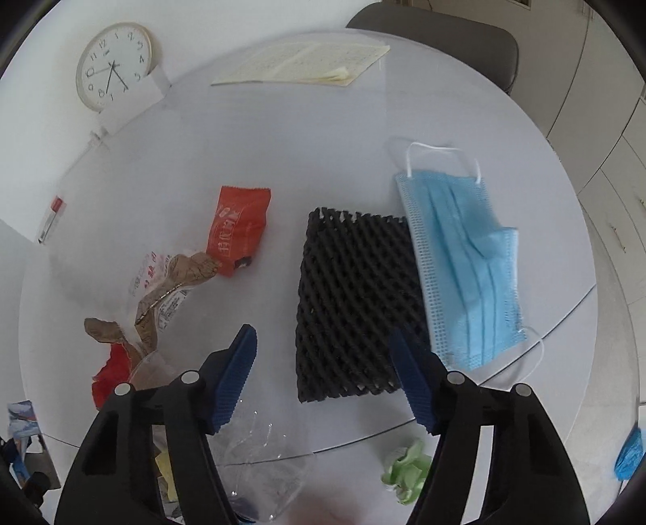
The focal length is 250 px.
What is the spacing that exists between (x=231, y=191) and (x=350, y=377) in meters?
0.174

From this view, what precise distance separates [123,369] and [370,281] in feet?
0.658

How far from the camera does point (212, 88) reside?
363 mm

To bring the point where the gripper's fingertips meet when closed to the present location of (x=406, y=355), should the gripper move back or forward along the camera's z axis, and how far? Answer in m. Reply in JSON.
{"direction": "back", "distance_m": 0.043}

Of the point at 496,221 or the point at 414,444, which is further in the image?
the point at 496,221

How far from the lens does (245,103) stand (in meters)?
0.307

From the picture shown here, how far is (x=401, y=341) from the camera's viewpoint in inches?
3.66

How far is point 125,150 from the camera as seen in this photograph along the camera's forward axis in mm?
348

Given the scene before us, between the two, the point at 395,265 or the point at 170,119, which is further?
the point at 170,119

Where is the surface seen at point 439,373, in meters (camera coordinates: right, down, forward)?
(0.040, 0.037, 0.074)

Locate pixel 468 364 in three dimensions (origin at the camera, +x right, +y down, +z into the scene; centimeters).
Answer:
(9.5, 6.4, 13.3)

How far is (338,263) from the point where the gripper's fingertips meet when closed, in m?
0.056

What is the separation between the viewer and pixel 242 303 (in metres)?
0.188

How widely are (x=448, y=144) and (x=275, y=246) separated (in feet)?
0.684

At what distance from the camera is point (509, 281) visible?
0.145 meters

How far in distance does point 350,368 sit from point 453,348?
0.067 metres

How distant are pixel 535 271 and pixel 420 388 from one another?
0.178 metres

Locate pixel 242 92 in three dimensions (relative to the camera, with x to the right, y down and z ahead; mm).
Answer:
(-134, -289, 327)

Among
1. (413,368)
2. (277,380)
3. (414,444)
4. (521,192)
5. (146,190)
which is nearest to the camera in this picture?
(413,368)

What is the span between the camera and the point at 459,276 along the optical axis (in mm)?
145

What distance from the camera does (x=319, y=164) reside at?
23.0 centimetres

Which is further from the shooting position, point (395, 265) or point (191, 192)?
point (191, 192)

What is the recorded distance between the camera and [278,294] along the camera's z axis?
187mm

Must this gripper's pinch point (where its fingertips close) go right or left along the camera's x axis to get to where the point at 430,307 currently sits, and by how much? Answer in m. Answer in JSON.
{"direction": "right", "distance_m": 0.066}

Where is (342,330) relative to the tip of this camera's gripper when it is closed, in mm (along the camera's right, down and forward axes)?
(11, 3, 19)

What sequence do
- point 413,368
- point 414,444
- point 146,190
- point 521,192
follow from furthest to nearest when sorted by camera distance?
point 146,190
point 521,192
point 414,444
point 413,368

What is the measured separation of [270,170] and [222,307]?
5.61 inches
